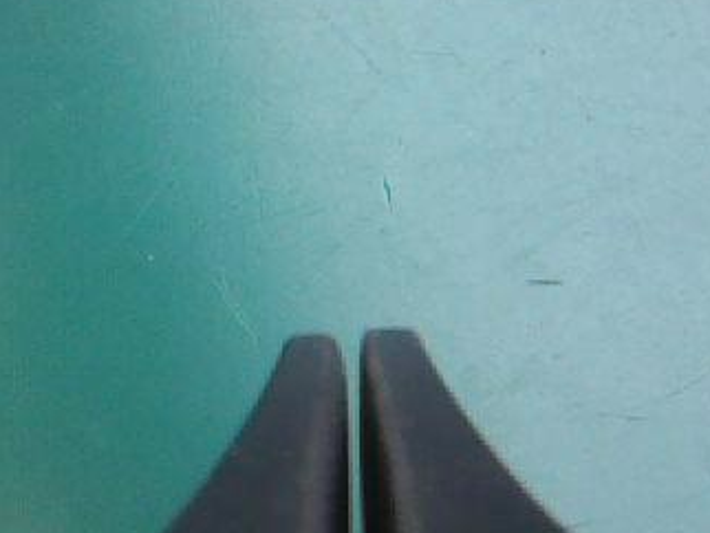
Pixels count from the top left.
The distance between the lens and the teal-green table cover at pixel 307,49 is 32.1 centimetres.
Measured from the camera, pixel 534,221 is 30.1 centimetres away.
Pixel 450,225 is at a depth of 30.2 centimetres.
